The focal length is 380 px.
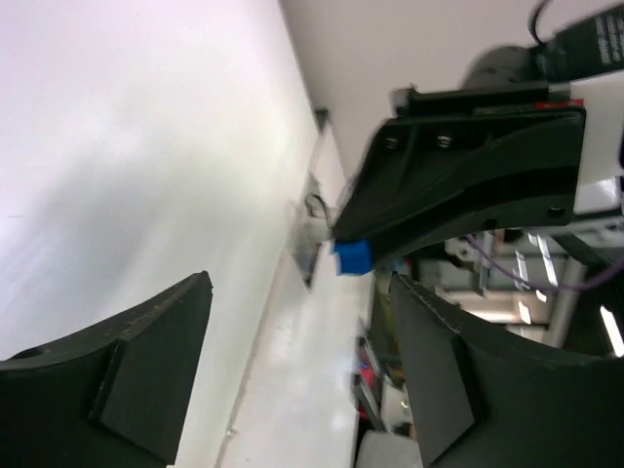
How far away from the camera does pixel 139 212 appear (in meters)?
0.333

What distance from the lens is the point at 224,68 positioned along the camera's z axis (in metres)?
0.479

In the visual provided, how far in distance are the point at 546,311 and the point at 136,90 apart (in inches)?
196.14

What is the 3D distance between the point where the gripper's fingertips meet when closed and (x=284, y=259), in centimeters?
46.8

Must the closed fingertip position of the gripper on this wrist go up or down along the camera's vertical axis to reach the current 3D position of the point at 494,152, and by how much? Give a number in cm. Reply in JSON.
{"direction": "up", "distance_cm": 5.7}

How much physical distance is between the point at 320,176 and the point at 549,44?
58.9cm

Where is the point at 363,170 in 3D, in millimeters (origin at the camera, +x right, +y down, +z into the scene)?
(25, -34, 205)

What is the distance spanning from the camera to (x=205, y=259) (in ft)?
1.377

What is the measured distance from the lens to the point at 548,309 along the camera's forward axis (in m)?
4.304

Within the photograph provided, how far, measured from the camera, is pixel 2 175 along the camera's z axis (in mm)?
230

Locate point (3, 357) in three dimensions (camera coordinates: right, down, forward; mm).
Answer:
(-186, 73, 226)

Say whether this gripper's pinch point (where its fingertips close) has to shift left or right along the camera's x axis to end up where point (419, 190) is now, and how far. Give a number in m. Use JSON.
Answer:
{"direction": "right", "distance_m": 0.057}

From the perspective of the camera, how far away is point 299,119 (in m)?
0.733

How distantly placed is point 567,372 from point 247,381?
0.482 m

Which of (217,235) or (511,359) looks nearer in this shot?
(511,359)

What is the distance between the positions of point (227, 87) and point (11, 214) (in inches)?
12.41

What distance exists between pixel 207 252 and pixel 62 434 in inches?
14.54

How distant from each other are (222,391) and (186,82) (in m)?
0.345

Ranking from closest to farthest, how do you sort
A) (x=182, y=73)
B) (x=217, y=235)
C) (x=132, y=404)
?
(x=132, y=404), (x=182, y=73), (x=217, y=235)

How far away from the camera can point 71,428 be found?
6.6cm

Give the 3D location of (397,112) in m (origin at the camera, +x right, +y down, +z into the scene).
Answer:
(0.048, -0.071, 0.223)

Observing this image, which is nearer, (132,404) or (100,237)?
(132,404)

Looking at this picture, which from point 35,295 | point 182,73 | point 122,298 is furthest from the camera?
point 182,73

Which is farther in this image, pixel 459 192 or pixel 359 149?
pixel 359 149

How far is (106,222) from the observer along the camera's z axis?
0.301m

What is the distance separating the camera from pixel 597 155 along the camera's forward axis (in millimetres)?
200

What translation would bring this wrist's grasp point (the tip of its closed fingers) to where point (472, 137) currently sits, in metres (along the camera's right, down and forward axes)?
(0.086, -0.067, 0.044)
